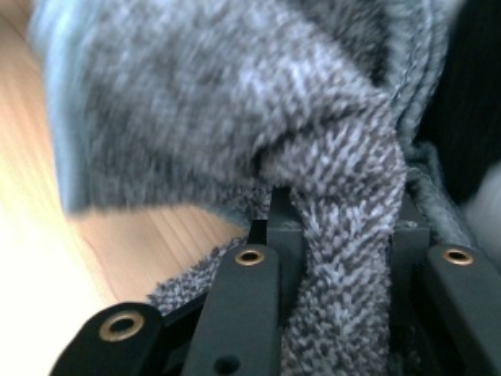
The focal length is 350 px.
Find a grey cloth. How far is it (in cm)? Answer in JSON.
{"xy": [231, 90], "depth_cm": 7.7}
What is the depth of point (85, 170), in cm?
8.5
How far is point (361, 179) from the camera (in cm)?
7.8
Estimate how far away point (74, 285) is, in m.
0.114
